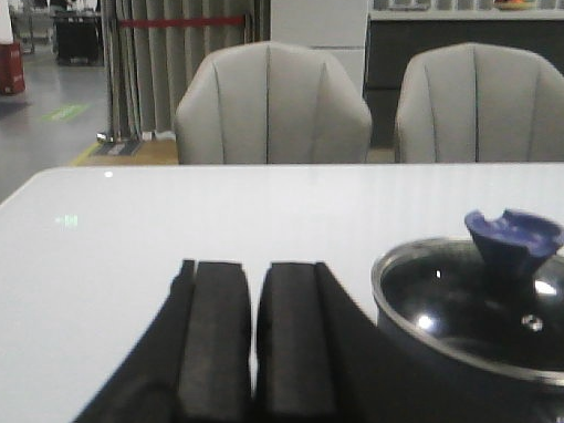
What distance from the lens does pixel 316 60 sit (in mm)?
1362

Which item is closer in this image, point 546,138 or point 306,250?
point 306,250

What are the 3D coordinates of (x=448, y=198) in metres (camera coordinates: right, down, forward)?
(0.240, -0.019, 0.801)

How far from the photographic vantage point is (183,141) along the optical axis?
1266mm

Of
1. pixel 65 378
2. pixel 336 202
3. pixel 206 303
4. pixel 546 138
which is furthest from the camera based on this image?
pixel 546 138

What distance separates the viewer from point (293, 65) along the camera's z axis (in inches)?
53.72

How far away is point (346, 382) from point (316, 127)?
4.259 feet

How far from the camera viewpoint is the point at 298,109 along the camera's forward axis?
1.365 metres

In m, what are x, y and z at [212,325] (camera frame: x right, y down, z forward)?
(-0.012, 0.019, 0.095)

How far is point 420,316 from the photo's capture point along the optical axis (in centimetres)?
35.3

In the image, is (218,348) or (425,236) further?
(425,236)

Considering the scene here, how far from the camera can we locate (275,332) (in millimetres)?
94

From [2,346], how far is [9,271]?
13.4 centimetres

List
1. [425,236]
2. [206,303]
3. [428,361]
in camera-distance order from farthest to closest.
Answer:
[425,236]
[428,361]
[206,303]

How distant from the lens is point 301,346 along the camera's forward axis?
9.2 centimetres

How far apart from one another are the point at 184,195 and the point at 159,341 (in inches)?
28.04

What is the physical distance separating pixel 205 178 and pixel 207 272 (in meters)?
0.764

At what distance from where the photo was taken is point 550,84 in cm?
133.0

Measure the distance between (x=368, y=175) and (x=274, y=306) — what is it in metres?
0.807

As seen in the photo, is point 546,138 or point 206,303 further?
point 546,138

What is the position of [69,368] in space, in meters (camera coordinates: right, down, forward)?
(-0.167, 0.122, 0.430)

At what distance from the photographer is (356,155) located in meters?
1.308

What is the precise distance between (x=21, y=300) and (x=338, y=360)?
50.6 centimetres
